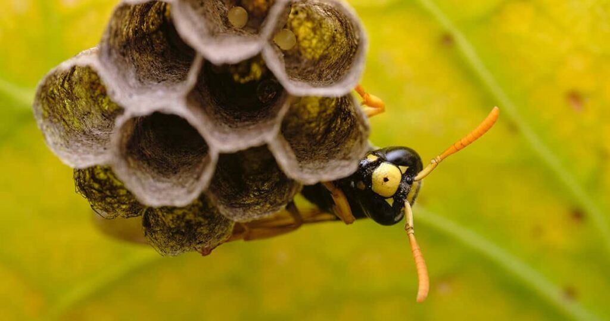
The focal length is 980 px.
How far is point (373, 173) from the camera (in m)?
0.046
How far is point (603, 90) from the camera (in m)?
0.056
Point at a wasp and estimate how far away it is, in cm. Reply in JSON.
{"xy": [366, 193], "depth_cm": 4.6}
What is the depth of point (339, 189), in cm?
4.8
